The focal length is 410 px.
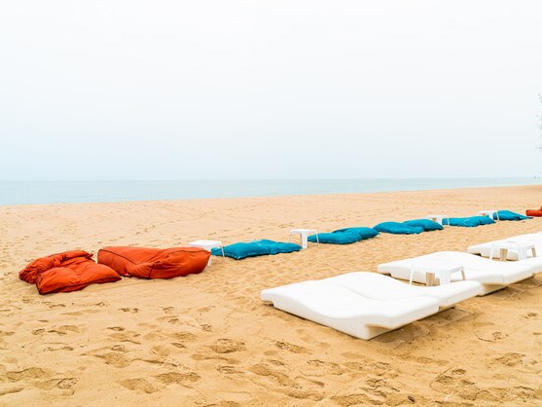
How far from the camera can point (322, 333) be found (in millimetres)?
3594

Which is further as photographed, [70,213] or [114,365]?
[70,213]

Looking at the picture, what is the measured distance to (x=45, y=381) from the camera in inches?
109

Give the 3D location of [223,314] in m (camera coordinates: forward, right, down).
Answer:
(4.21, -0.49, 1.14)

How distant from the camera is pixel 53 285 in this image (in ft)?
16.6

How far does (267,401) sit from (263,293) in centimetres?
189

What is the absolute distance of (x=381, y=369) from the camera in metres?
2.94

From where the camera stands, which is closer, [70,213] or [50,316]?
[50,316]

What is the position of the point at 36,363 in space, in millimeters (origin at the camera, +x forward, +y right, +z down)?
(3040, -1733, 1184)

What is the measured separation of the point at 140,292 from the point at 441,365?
3560 millimetres

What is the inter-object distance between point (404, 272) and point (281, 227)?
271 inches

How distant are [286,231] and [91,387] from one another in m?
8.51

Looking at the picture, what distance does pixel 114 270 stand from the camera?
5.96m

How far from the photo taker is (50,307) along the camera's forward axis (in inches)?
176

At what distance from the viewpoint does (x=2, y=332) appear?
12.2ft

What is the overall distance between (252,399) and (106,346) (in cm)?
147

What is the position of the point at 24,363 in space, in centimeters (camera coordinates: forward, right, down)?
(305, -182, 119)

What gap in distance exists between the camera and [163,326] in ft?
12.6

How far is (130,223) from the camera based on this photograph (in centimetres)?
1390

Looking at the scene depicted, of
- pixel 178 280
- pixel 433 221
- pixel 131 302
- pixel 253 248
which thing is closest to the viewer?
pixel 131 302

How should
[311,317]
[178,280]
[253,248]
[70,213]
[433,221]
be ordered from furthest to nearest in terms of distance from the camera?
1. [70,213]
2. [433,221]
3. [253,248]
4. [178,280]
5. [311,317]

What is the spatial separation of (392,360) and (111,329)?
247 cm

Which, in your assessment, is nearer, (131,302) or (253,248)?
(131,302)
